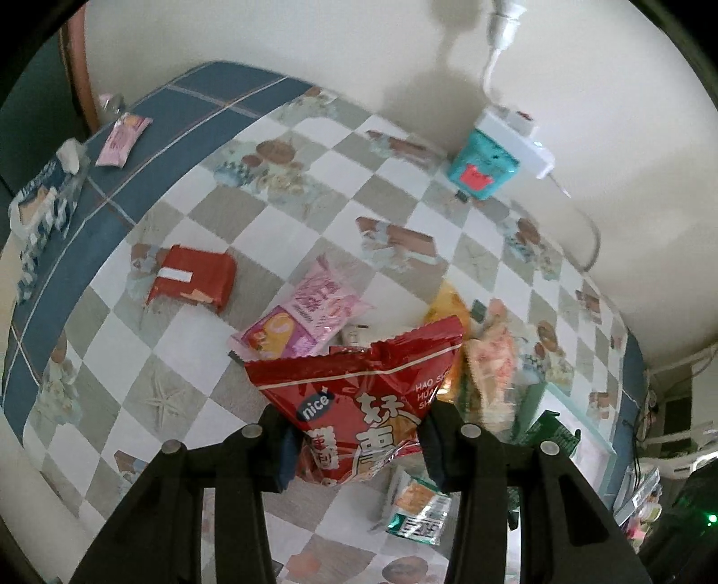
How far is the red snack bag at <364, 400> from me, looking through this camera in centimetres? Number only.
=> 8.3
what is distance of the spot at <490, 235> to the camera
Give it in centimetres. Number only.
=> 34.1
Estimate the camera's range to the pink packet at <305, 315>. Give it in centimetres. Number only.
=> 20.2
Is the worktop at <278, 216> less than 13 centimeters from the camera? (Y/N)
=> N.
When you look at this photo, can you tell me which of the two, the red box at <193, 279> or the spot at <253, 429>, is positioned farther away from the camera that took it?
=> red box at <193, 279>
